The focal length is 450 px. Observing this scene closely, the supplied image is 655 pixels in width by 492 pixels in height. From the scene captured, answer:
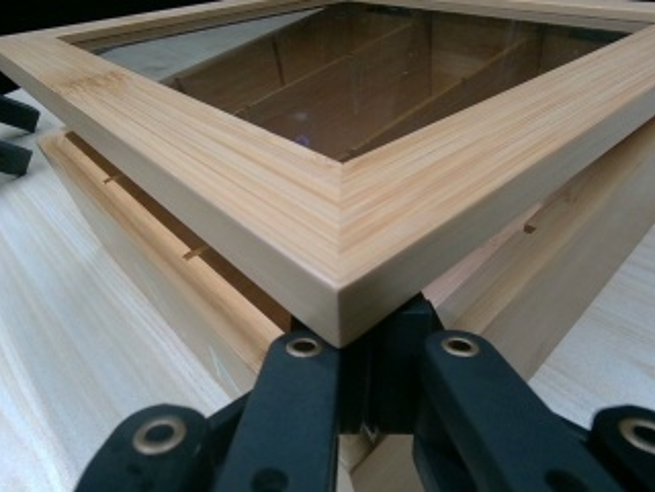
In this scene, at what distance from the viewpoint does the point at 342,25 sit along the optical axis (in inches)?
12.37

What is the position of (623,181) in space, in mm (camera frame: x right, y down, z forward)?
(88, -19, 134)

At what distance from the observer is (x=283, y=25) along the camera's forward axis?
0.941ft

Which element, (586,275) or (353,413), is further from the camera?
(586,275)

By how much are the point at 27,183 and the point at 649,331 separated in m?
0.42

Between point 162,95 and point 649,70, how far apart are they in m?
0.15

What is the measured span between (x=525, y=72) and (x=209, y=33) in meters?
0.18

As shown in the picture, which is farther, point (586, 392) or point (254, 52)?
point (254, 52)

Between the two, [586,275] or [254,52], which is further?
[254,52]

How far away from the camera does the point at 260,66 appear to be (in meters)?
0.28

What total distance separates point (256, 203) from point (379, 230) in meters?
0.02

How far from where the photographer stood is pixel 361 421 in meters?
0.08

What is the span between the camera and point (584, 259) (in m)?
0.14

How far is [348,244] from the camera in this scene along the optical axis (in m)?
0.07

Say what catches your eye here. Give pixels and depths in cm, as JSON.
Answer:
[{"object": "wooden lid", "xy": [334, 218], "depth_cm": 7.5}]

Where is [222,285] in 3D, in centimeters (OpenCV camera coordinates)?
(-2.6, 1.0, 10.7)

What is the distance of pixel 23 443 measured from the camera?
18.2cm

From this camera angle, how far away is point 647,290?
0.19 meters
